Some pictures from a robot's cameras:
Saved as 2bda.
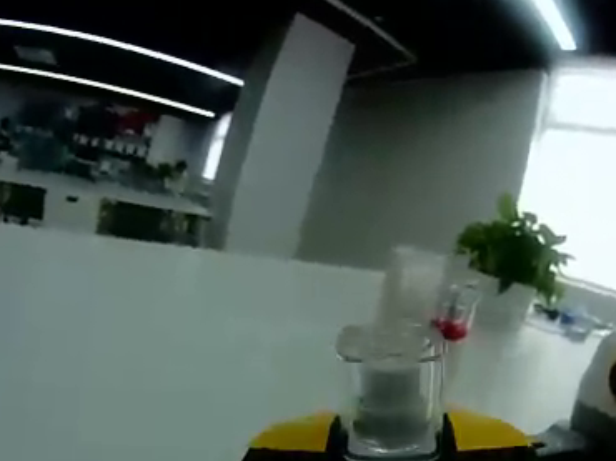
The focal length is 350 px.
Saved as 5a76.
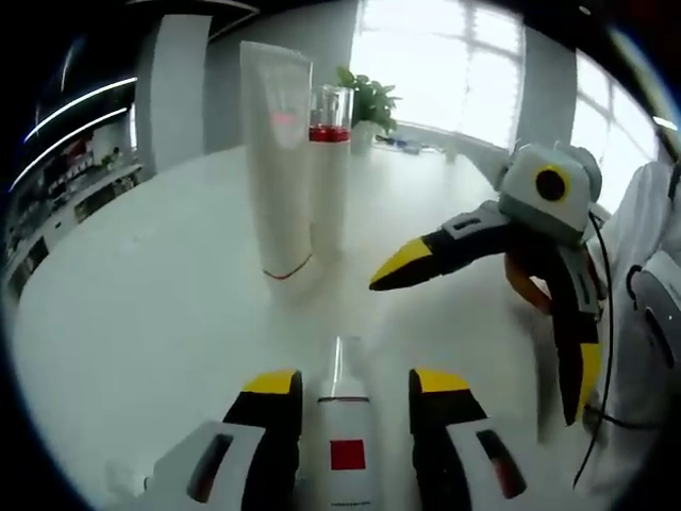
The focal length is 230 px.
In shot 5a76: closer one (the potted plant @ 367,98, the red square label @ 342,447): red square label
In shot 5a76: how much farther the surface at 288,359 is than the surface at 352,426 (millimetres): 31
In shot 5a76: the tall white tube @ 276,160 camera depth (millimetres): 112
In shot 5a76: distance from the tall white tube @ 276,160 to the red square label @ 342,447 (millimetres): 154
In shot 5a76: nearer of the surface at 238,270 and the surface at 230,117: surface at 238,270
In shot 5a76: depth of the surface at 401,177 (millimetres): 508
